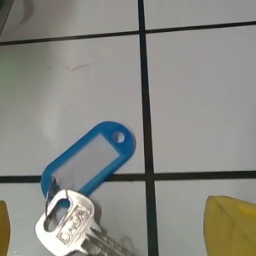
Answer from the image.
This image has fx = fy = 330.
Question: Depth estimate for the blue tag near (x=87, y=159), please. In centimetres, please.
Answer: 15.6 cm, roughly.

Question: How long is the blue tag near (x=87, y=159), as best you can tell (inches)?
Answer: Probably 1.7 in.

